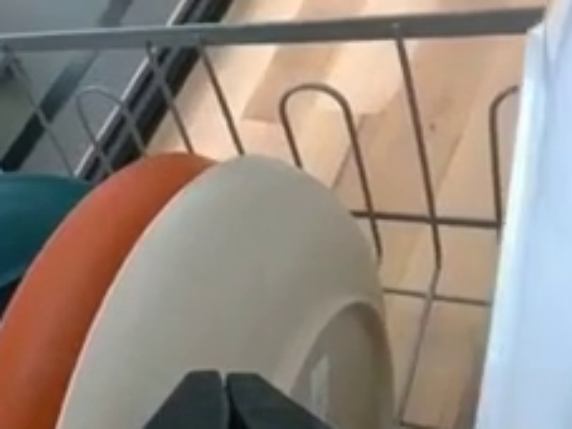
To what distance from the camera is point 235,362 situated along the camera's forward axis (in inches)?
7.80

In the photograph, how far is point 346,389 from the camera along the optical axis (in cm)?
24.5

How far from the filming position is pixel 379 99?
1.547 ft

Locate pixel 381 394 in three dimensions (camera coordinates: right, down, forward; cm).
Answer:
(3.0, 5.9, 27.0)

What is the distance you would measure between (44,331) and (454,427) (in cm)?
21.4

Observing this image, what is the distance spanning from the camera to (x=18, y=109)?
78.54 inches

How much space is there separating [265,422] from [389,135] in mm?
377

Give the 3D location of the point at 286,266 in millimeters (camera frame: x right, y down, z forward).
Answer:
(-1, 14, 222)

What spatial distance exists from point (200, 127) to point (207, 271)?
12.17 inches

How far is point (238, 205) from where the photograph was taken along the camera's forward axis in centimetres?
21.6

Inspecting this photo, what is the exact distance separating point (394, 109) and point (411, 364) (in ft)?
0.521

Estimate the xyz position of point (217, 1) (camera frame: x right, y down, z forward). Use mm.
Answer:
(-48, -142, 557)

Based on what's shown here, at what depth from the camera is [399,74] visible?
1.574ft

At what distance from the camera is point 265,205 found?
0.224m

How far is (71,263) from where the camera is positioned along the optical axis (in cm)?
19.4

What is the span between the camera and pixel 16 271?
0.263 metres

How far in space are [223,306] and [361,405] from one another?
76 mm
